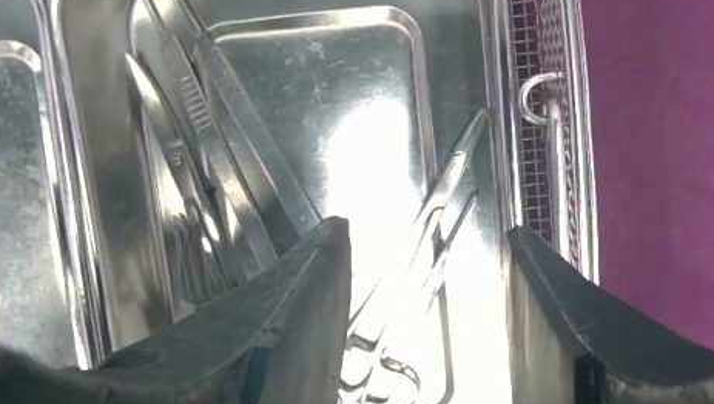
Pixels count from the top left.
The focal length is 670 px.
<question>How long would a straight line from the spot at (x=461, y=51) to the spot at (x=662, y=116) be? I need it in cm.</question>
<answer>8.6</answer>
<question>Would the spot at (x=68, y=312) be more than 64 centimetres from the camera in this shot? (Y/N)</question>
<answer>N</answer>
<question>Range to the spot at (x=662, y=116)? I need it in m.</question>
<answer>0.257</answer>
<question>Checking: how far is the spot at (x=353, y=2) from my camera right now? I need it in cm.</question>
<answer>26.4</answer>
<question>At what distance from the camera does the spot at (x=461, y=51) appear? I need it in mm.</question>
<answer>261</answer>
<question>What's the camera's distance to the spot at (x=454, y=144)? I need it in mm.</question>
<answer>269</answer>
